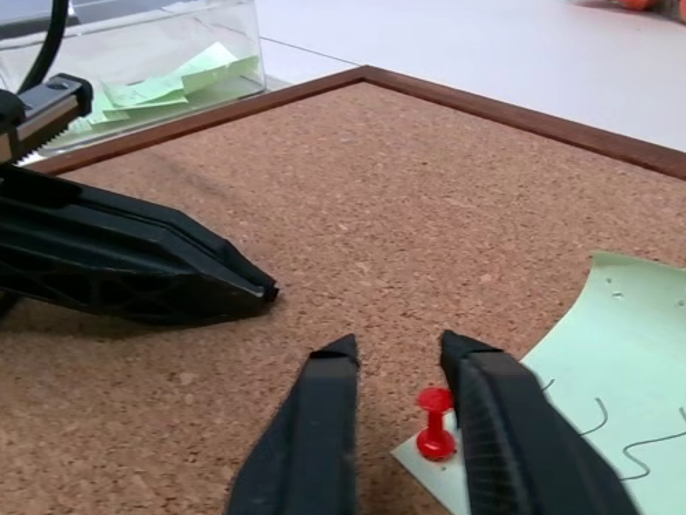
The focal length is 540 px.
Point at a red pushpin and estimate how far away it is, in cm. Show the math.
Location: (436, 420)
Opposite edges: (436, 386), (436, 462)
Size in the image = 462 - 386 = 76 px
True size ~ 1.5 cm
Distance = focal length * true size / size in the image = 540 * 1.5 / 76 = 10.7 cm
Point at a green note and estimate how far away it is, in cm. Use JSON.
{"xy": [663, 393], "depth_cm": 11.5}
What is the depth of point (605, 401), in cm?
11.4
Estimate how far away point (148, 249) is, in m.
0.132
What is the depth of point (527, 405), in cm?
7.2
